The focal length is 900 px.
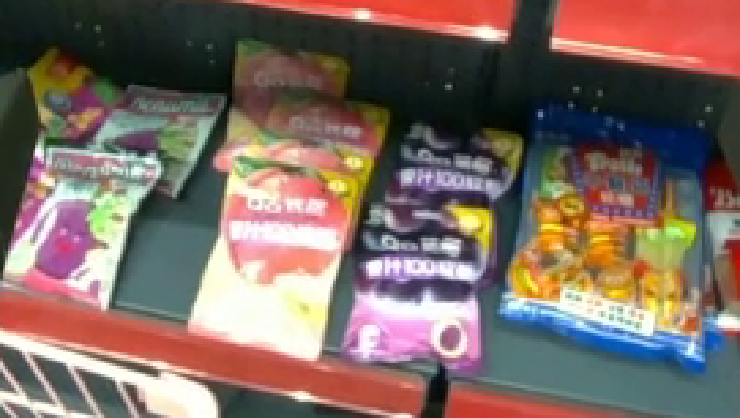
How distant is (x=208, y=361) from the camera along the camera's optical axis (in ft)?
2.43

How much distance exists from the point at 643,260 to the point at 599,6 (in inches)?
15.72

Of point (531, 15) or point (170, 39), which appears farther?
point (170, 39)

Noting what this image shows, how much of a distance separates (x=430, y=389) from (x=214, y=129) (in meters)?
0.32

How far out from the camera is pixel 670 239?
2.536ft

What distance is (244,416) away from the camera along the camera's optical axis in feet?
3.64

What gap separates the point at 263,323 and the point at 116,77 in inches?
13.87

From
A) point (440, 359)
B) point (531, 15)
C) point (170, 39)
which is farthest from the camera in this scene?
point (170, 39)

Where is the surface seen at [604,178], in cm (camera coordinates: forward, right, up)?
(80.3, 20.6, 2.7)

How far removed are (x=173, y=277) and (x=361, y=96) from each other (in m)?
0.27

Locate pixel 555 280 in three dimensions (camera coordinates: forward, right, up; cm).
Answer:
(74.0, 15.0, -5.6)

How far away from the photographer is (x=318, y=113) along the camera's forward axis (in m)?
0.85

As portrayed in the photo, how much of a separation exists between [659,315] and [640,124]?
0.649ft

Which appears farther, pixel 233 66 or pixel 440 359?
pixel 233 66

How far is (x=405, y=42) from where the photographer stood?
0.84 meters

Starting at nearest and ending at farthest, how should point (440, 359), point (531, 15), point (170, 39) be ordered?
point (531, 15), point (440, 359), point (170, 39)

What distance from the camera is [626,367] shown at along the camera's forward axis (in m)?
0.73

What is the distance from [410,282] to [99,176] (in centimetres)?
28.7

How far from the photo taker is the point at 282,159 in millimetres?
794

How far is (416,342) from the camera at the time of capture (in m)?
0.72

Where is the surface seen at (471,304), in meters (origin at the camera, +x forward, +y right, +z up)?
(0.740, 0.082, -0.076)

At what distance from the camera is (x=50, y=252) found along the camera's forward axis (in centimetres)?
74.0
